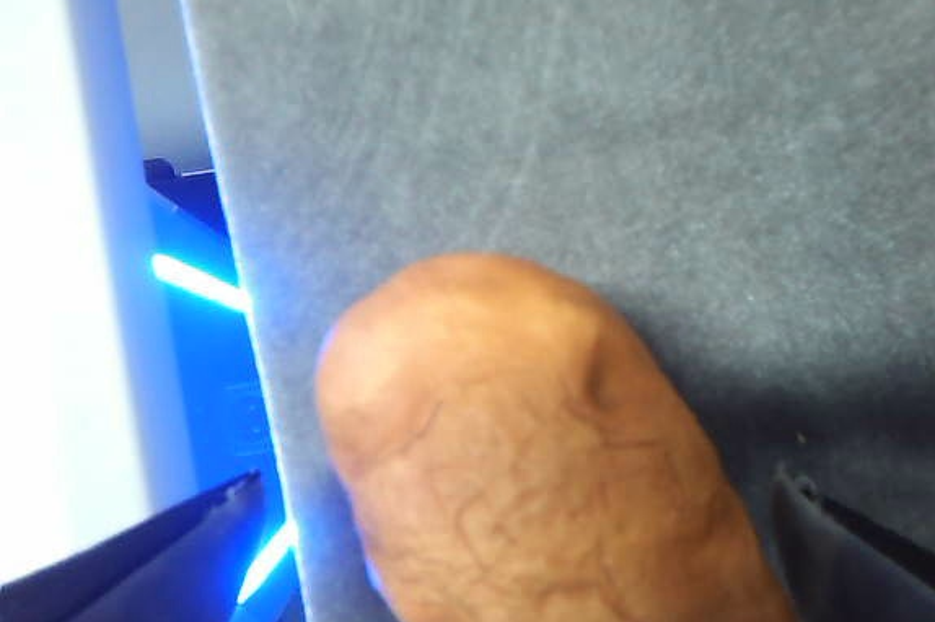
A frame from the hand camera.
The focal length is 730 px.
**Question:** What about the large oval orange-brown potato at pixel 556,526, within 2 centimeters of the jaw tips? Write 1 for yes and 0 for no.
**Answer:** 0

